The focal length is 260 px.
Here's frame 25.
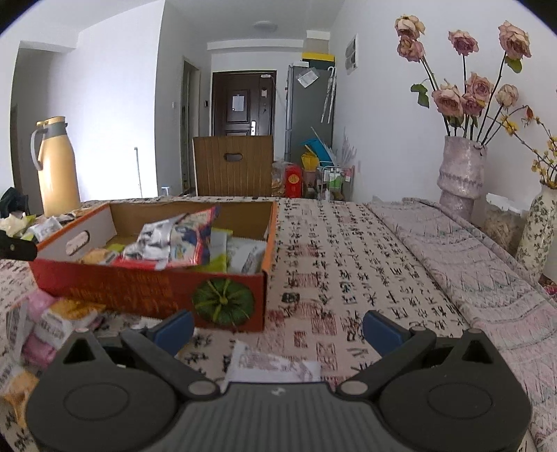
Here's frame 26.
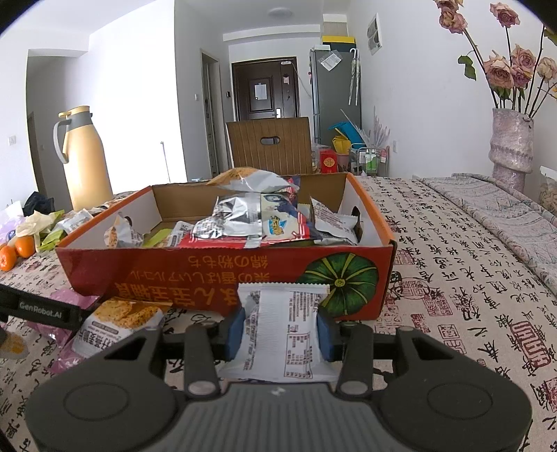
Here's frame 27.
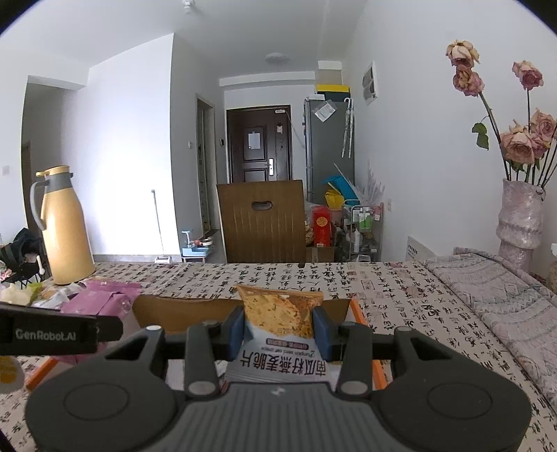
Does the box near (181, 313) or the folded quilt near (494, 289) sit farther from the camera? The folded quilt
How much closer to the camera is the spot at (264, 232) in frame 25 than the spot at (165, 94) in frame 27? 177.4 centimetres
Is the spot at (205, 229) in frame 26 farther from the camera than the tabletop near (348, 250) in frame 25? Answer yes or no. No
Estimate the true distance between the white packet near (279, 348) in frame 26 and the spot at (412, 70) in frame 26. Roughly 166.7 centimetres
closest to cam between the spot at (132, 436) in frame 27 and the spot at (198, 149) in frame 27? The spot at (132, 436) in frame 27
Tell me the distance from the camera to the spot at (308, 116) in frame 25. Roughly 274.5 centimetres
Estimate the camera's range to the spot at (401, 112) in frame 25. Roughly 107.8 centimetres
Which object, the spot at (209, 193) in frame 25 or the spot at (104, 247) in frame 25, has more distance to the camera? The spot at (209, 193) in frame 25
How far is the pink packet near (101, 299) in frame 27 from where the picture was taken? Roughly 16.9 centimetres
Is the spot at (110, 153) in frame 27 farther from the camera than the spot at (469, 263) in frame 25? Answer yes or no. Yes
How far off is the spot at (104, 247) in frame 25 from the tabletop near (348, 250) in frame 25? Roughly 43.5 centimetres
